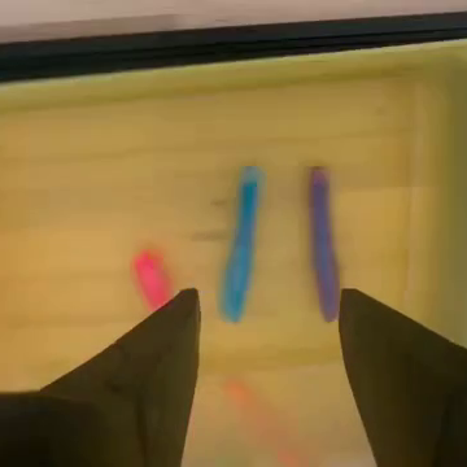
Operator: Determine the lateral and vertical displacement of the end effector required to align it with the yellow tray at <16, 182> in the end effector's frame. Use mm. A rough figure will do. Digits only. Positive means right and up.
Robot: -126, 4
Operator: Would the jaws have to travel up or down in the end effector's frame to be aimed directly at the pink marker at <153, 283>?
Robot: down
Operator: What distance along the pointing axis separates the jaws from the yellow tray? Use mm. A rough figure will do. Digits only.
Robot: 123
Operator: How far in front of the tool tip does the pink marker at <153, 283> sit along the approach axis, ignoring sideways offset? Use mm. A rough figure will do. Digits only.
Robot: 118
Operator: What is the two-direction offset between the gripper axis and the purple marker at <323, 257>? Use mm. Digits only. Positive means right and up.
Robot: 42, -40
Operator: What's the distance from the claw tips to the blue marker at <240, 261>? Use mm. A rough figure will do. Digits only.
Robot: 126
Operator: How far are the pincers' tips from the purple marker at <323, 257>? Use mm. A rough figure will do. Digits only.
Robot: 138
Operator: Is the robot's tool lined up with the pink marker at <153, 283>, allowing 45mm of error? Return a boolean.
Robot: false
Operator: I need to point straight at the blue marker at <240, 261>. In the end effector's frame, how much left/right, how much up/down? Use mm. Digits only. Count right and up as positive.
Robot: -6, -40
